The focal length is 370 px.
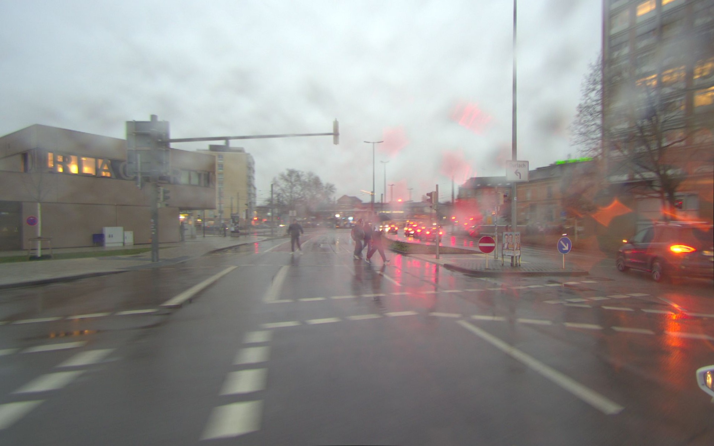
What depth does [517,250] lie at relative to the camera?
40.6 feet

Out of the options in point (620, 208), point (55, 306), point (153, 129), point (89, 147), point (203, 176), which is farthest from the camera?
point (620, 208)

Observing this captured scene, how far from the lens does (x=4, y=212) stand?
21728 millimetres

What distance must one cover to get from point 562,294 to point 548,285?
53 cm

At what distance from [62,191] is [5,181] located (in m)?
2.75

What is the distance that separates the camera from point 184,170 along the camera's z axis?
3137cm

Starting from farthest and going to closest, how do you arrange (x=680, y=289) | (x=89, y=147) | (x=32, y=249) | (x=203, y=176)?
(x=203, y=176) → (x=89, y=147) → (x=32, y=249) → (x=680, y=289)

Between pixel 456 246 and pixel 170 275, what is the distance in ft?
30.1

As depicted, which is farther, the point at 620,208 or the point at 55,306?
the point at 620,208

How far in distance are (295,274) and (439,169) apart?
9.67 metres

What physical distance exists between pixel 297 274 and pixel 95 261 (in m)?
8.62

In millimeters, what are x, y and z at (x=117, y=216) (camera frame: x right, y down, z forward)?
(-17665, -634, 26669)

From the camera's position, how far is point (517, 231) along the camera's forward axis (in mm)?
12427

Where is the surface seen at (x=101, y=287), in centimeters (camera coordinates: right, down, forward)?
(-1797, 411, 2549)

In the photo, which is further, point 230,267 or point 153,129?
point 153,129

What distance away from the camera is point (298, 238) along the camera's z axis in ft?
62.7

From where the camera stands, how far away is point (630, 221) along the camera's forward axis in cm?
4246

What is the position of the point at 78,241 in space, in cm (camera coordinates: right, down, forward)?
(-1889, 103, 2459)

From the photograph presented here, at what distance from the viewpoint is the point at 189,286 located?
8488 millimetres

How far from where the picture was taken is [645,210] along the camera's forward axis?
41.3 m

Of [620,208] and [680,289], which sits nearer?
[680,289]

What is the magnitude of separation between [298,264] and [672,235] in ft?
48.9

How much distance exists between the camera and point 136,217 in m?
27.8
